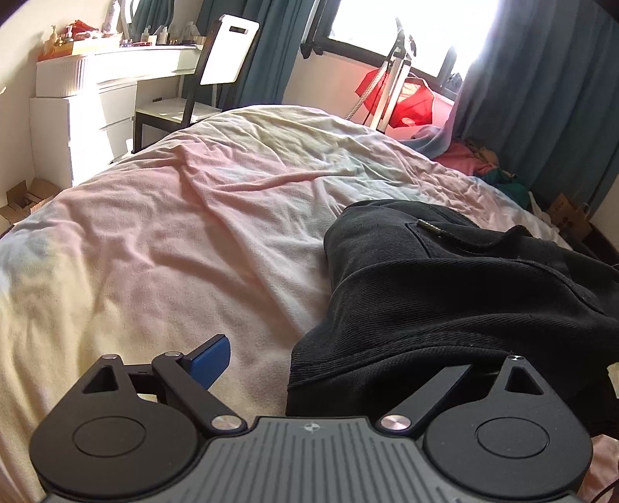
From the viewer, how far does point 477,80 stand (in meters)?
1.15

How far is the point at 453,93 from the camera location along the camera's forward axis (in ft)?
4.68

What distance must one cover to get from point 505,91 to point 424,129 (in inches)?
26.47

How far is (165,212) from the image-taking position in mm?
251

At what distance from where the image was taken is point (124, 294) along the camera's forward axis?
18.3 centimetres

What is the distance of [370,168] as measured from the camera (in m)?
0.54

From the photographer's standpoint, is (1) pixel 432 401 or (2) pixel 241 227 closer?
(1) pixel 432 401

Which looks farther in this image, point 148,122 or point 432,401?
point 148,122

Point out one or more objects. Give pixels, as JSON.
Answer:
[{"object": "black garment", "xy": [464, 294]}]

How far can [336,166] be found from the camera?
0.50 meters

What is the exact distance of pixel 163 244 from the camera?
224 millimetres

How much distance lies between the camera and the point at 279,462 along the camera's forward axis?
49 mm

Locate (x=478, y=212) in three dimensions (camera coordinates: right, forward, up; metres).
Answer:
(0.394, 0.597, 0.140)

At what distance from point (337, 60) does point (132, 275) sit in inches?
72.96

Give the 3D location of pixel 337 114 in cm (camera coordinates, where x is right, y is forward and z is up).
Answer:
(16.1, 164.5, 99.9)

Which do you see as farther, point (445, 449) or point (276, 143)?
point (276, 143)

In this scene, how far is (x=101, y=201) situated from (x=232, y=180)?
0.515 feet

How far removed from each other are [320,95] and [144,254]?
70.47 inches
